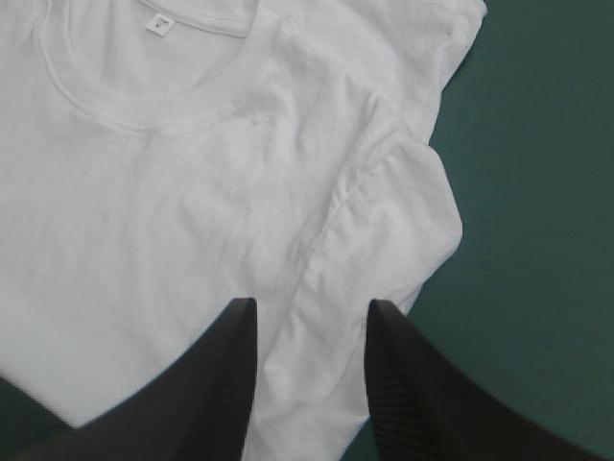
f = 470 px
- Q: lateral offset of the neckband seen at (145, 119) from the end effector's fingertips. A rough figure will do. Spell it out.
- Left by one hundred six millimetres
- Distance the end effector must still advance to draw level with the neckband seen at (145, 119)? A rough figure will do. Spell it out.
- Two hundred six millimetres
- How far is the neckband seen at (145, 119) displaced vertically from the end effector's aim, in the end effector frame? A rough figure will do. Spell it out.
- Up by eighteen millimetres
